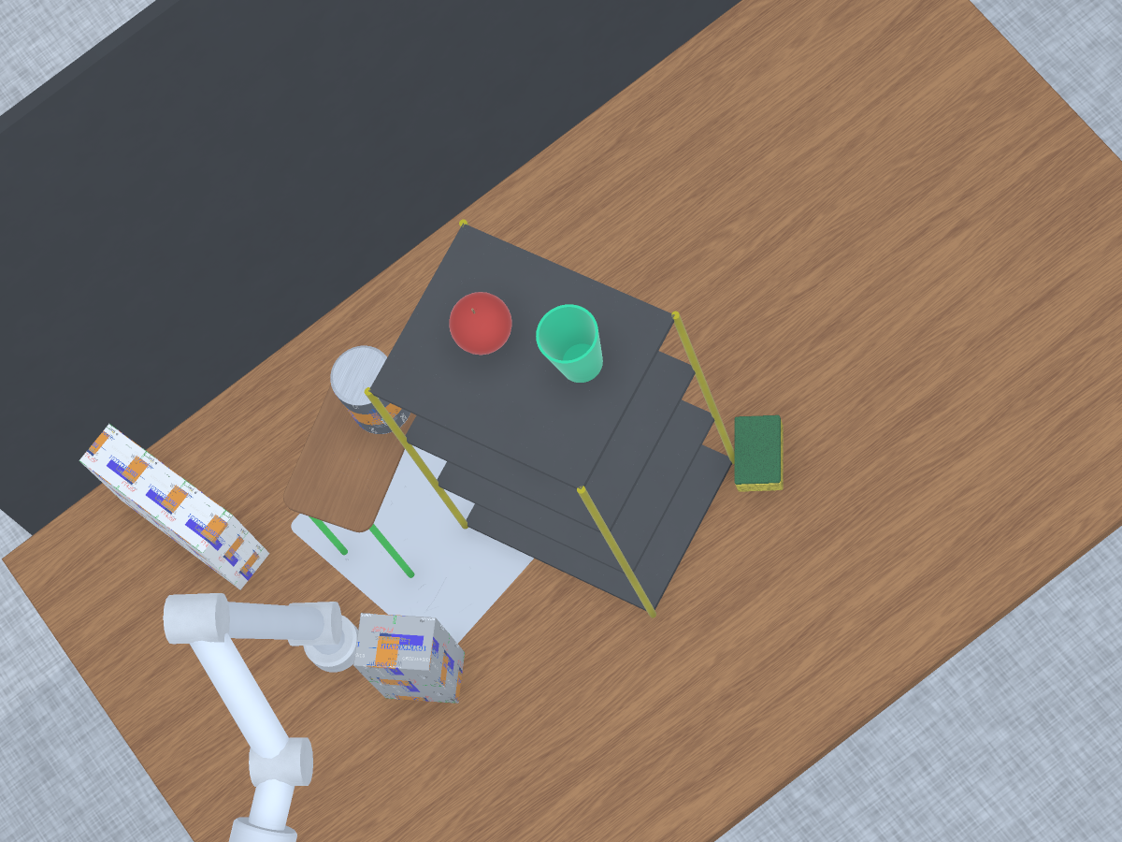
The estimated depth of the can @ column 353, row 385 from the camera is three hundred thirty-one centimetres.
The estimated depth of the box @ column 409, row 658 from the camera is three hundred thirty-eight centimetres.
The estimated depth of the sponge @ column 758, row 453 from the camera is three hundred fifty-two centimetres.
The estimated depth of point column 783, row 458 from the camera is three hundred fifty-five centimetres.
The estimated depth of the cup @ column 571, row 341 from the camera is three hundred ten centimetres.
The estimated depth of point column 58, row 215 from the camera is three hundred sixty-four centimetres.
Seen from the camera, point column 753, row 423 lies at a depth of three hundred fifty-four centimetres.
